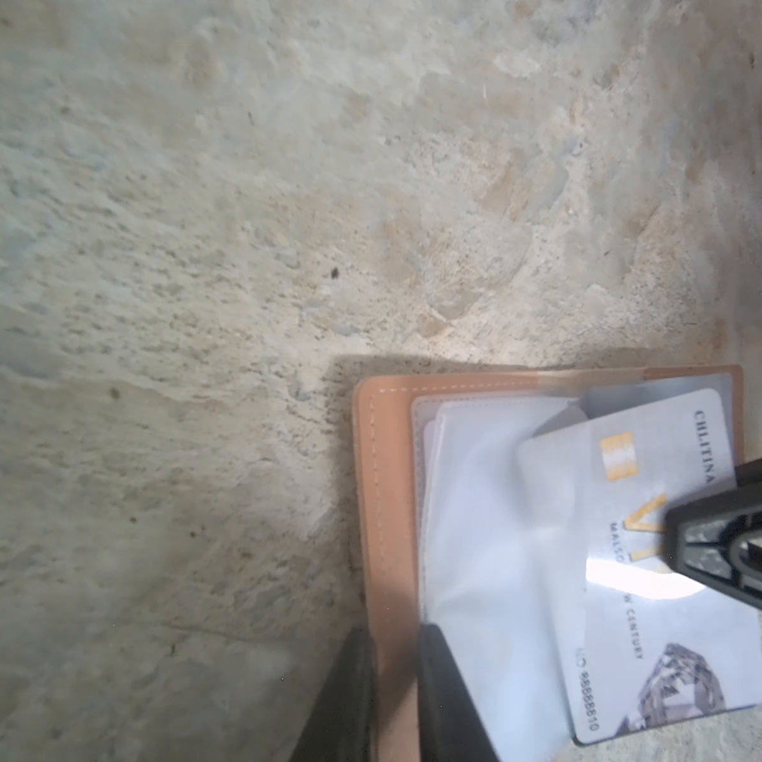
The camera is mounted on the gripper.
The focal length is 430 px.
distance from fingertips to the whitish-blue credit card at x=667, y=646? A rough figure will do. approx. 89 mm
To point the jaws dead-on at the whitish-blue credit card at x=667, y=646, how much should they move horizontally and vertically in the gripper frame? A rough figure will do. right by 82 mm, down by 29 mm
